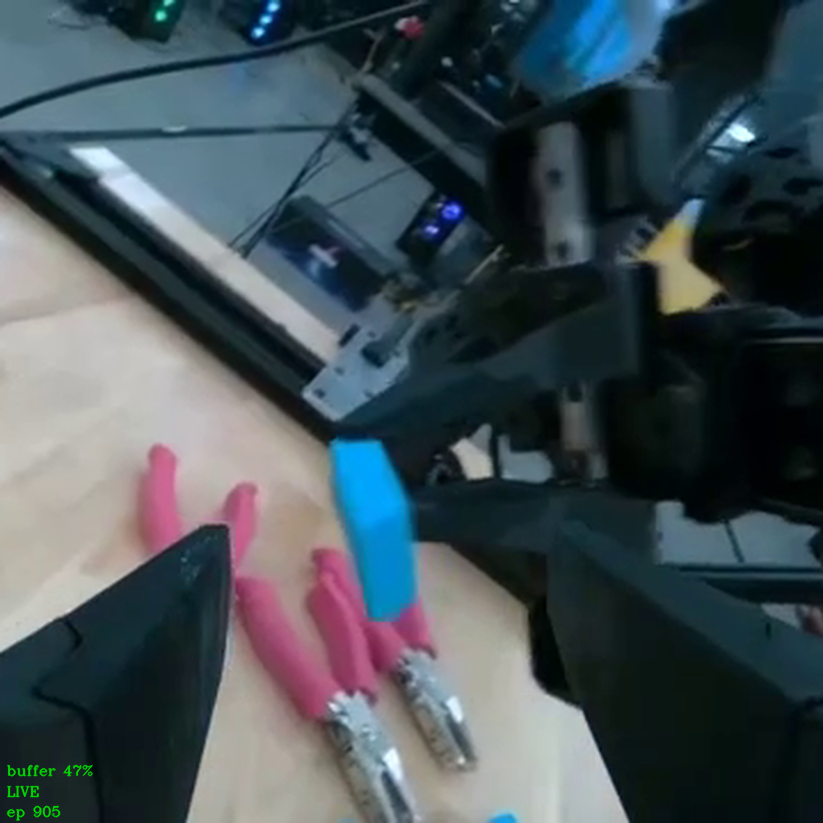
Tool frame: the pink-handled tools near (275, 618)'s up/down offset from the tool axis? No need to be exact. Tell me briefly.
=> Should be 16 centimeters down.
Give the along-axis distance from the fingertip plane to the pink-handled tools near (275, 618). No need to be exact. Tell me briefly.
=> That'd be 20 centimeters.
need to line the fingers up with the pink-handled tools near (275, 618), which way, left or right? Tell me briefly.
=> Left for the pink-handled tools near (275, 618).
